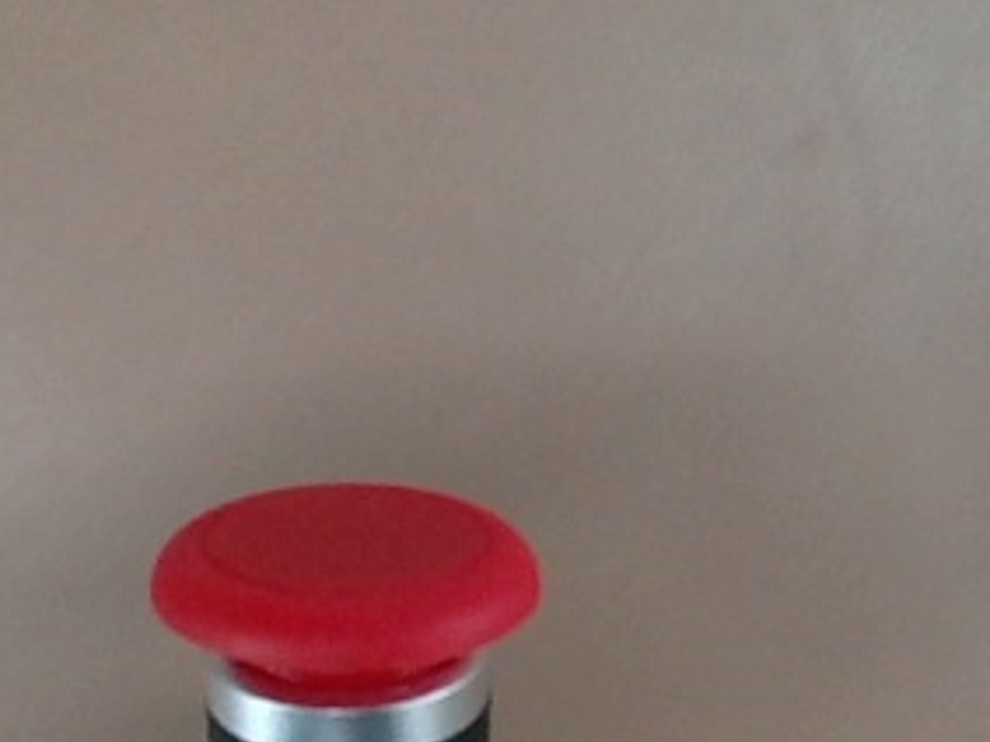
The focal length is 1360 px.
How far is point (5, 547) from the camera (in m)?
0.380
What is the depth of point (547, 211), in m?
0.340
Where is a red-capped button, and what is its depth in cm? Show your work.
Pixel: (341, 593)
Opposite edges: (152, 595), (536, 595)
Size in the image = 536 − 152 = 384 px
True size ≈ 4.1 cm
Depth = focal length × true size / size in the image = 1360 × 4.1 / 384 = 14.5 cm
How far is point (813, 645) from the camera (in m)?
0.348
